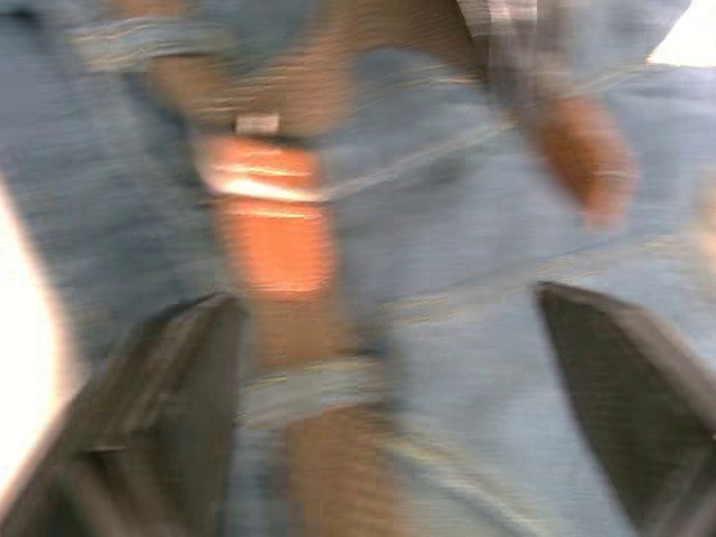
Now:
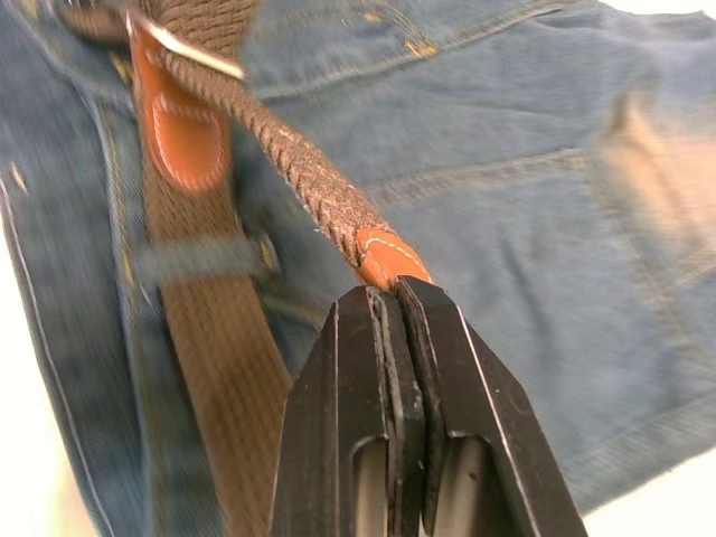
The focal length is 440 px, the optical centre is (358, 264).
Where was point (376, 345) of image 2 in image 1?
moved
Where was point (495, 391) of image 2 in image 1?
on the gripper
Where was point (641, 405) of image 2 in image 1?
out of view
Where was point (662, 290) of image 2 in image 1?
out of view
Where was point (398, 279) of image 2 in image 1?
moved
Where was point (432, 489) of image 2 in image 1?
on the gripper
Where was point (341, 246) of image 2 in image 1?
moved
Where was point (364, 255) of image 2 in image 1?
moved
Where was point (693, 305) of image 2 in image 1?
out of view
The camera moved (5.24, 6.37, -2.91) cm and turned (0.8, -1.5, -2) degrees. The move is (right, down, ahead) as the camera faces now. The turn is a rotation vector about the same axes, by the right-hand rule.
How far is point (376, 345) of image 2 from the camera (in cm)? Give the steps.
In image 1: it moved, so can't triangulate
Depth ≈ 6.9 cm
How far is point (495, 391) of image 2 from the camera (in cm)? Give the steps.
In image 1: it moves with the camera, so can't triangulate
Depth ≈ 6.2 cm
